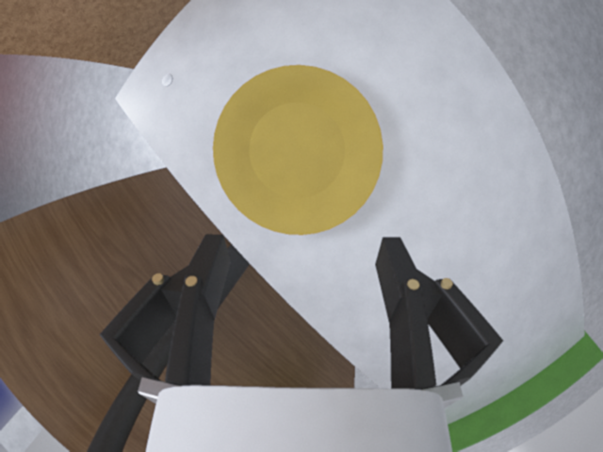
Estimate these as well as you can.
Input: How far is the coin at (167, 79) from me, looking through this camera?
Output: about 14.5 inches
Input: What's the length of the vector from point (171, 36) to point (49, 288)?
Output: about 21.4 inches
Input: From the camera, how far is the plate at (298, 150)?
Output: about 14.9 inches
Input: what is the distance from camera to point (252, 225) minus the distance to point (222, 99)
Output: about 2.5 inches
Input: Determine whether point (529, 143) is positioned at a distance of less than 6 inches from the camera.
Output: no
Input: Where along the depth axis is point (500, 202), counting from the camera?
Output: about 13.9 inches
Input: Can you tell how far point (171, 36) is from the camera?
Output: about 13.5 inches
